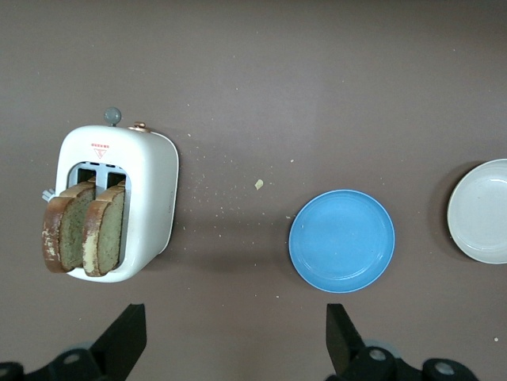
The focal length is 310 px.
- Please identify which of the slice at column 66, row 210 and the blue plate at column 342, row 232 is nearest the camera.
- The slice
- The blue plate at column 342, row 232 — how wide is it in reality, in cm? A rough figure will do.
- 20 cm
